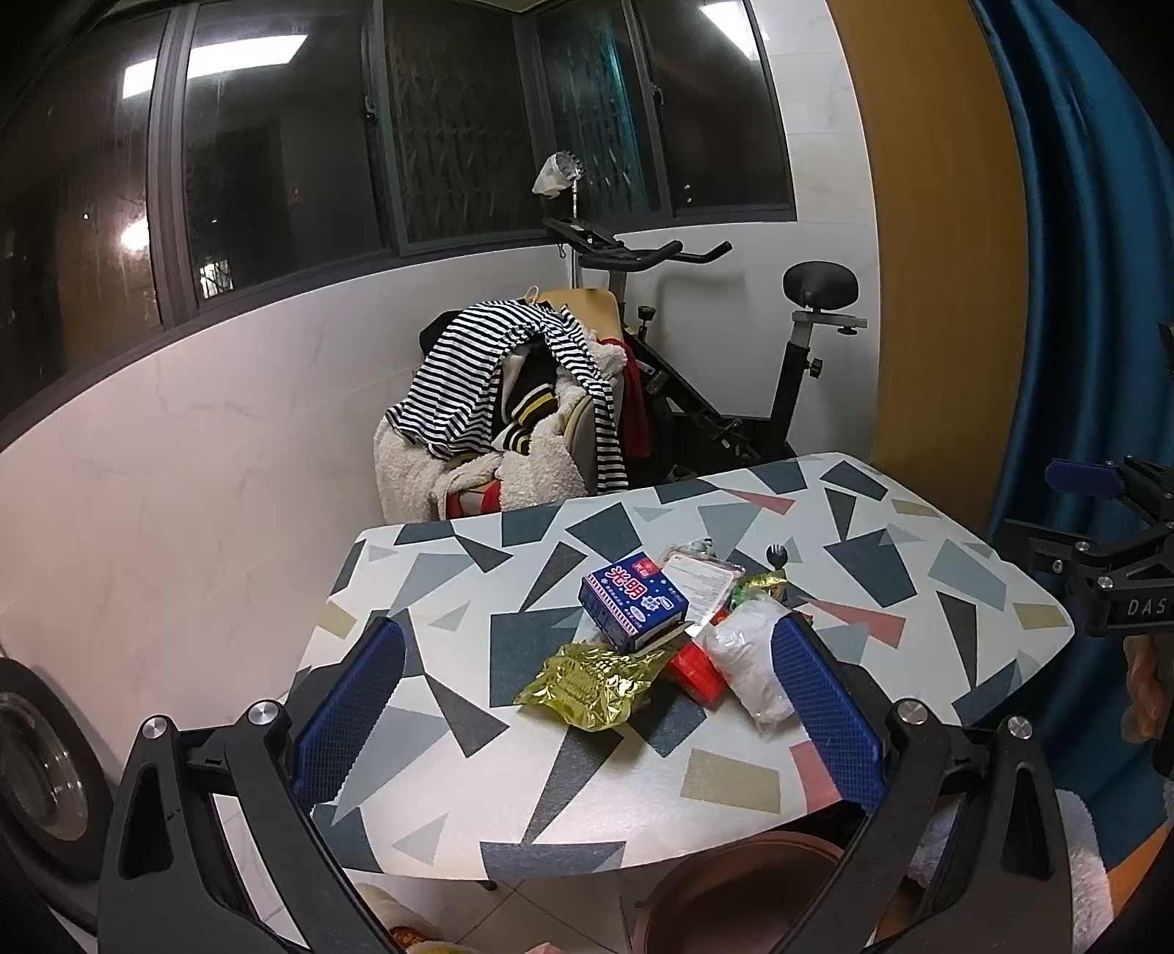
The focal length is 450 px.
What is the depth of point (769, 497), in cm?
69.5
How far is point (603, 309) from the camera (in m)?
1.151
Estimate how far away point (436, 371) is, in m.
1.043
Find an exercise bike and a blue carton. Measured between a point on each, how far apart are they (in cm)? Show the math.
Exercise bike: at (698, 445), depth ≈ 133.5 cm
Blue carton: at (629, 597), depth ≈ 44.1 cm
Offset across the image ≈ 38.4 cm
Depth offset = 133.5 - 44.1 = 89.4 cm
Straight-line distance = √(offset across the image² + depth offset²) = √(38.4² + 89.4²) = 97.3 cm
